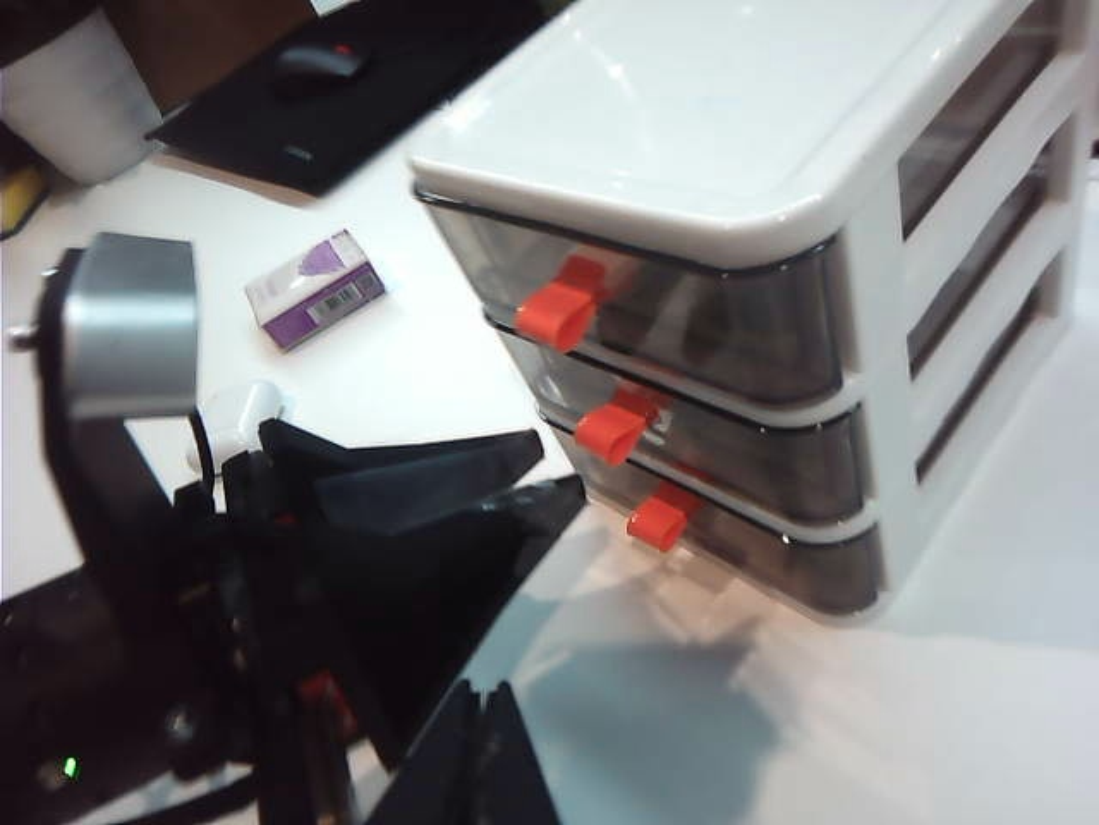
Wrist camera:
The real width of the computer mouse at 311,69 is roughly 0.05 m.
